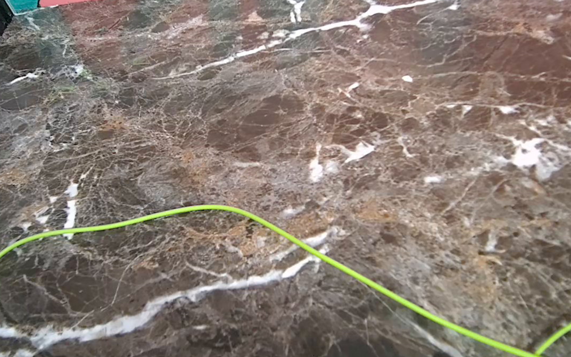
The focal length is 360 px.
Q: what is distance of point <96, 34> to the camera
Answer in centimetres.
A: Its depth is about 31.6 centimetres.
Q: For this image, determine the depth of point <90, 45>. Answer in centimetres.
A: About 30.5 centimetres.
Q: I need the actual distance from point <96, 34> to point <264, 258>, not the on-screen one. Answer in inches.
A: ~10.6 inches
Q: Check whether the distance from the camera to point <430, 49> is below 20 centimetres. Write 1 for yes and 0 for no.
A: 0
